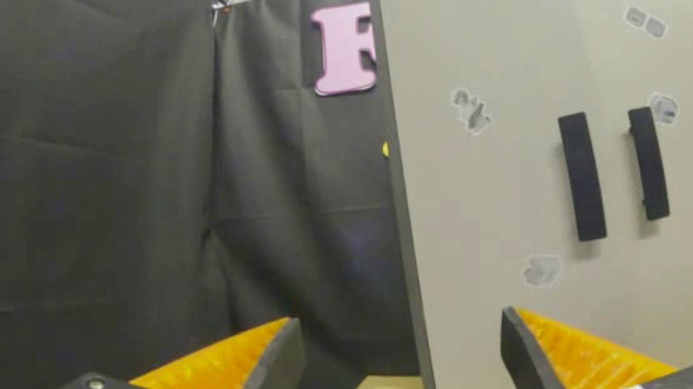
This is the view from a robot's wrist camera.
Query: What's the z-distance of the tall grey cabinet @ (576, 160) from the camera? (Unit: mm)
Result: Around 413 mm
Query: How far away does the spot at pixel (373, 205) sit from the point where this was shot? (Unit: mm)
Result: Around 1090 mm
Query: Which object has the greater depth, the spot at pixel (211, 14) or the spot at pixel (614, 33)?
Result: The spot at pixel (211, 14)
Query: depth of the spot at pixel (76, 212)
(Unit: mm)
Result: Around 757 mm
